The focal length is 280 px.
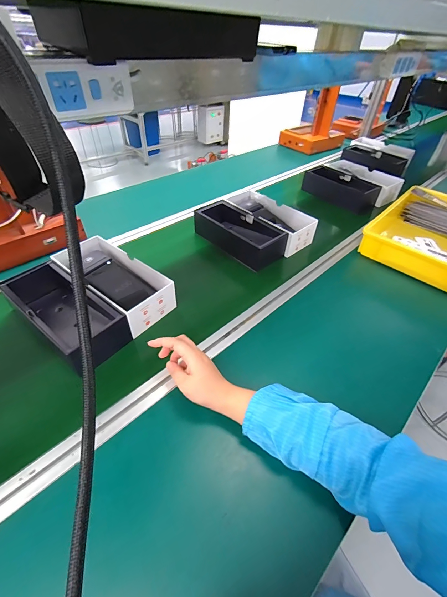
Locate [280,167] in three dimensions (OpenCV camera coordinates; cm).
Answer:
(30.8, -70.7, 151.5)

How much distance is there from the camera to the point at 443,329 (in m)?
0.596

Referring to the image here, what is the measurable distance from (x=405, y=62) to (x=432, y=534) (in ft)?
3.577

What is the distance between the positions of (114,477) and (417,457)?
1.156 feet

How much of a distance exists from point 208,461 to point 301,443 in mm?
140

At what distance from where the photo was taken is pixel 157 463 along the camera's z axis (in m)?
0.391

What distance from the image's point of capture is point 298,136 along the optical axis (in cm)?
136.1

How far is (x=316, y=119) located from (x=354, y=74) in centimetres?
39.9

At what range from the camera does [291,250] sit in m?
0.745

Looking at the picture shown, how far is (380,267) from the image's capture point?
731 mm

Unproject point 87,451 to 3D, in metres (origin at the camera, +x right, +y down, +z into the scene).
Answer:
(-0.058, 0.065, 0.119)

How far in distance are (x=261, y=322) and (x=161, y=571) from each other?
40.9 centimetres

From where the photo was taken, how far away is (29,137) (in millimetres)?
160

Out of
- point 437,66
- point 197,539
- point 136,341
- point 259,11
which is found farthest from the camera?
point 437,66

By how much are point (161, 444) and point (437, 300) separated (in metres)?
0.670

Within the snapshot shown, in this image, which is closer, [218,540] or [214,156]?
[218,540]

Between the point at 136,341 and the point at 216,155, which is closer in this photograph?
the point at 136,341

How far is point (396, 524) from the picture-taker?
276mm

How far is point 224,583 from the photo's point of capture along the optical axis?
0.327m

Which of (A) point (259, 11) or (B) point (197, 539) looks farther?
(B) point (197, 539)

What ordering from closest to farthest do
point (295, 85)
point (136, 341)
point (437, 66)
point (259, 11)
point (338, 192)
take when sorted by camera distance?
point (259, 11)
point (136, 341)
point (338, 192)
point (295, 85)
point (437, 66)

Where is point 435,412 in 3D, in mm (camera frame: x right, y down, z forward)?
(879, 471, 1159)

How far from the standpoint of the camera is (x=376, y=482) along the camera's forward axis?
29.2 cm
